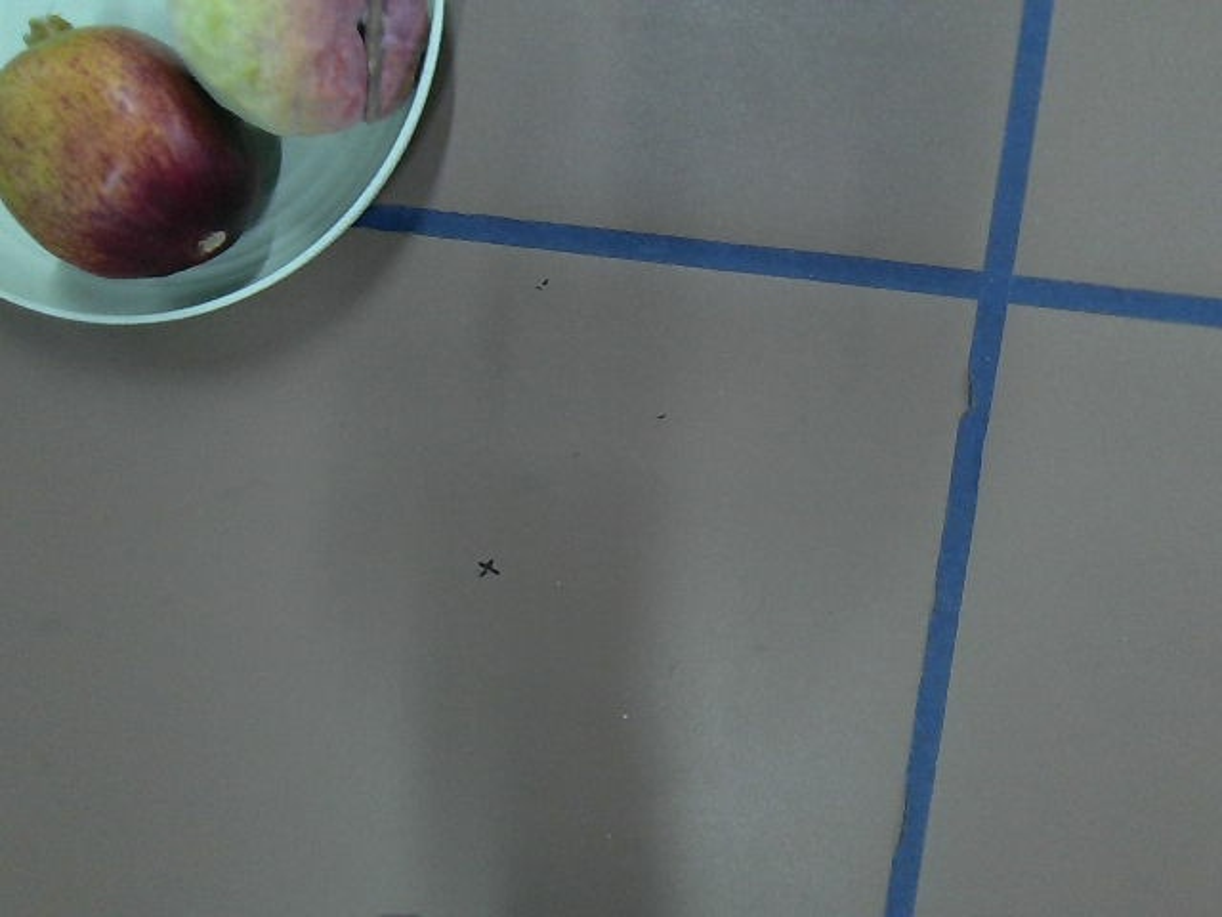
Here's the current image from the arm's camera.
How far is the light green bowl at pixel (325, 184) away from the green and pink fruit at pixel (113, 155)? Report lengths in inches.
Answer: The 3D distance between the light green bowl at pixel (325, 184) and the green and pink fruit at pixel (113, 155) comes to 2.8 in.
